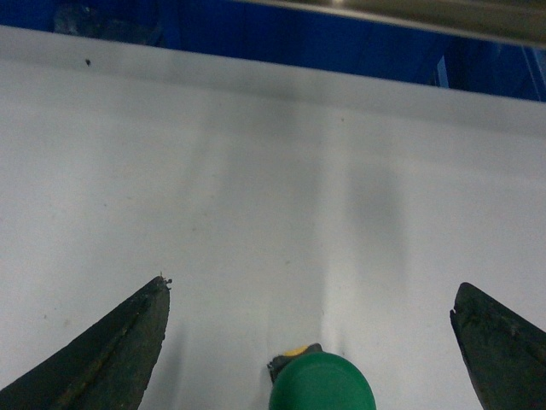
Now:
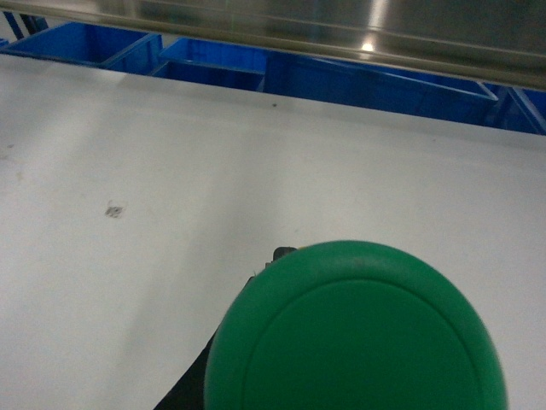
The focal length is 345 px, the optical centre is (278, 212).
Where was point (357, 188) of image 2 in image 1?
[200, 216]
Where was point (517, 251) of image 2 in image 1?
[438, 323]
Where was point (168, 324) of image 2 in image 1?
out of view
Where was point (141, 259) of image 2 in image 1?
out of view
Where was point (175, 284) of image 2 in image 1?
out of view
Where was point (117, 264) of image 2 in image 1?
out of view
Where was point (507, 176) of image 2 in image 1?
[449, 173]
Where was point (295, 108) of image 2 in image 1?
[127, 58]
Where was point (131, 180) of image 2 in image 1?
out of view
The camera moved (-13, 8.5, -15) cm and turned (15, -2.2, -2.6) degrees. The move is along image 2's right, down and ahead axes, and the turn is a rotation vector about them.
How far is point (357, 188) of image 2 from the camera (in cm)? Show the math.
Match in image 1: (200, 216)
Lens distortion: small
Corrected for the turn = (200, 216) rotated by (-15, 2.2, 2.6) degrees = (209, 305)
Parallax in x = 209 - 357 = -148 px
Pixels from centre = 209 - 278 = -69 px
Depth = (focal length * move right - pixels from centre * move ahead) / parallax = (345 * (-13) - (-69) * (-15)) / (-148) = (-4485 - 1035) / (-148) = -5520 / (-148) = 37.3 cm
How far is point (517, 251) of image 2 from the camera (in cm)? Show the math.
Match in image 1: (438, 323)
Lens distortion: small
Corrected for the turn = (438, 323) rotated by (-15, 2.2, 2.6) degrees = (470, 448)
Parallax in y = 448 - 251 = 197 px
Pixels from centre = 448 - 212 = 236 px
Depth = (focal length * move down - pixels from centre * move ahead) / parallax = (345 * 8.5 - 236 * (-15)) / 197 = (2932.5 - (-3540)) / 197 = 6472.5 / 197 = 32.9 cm
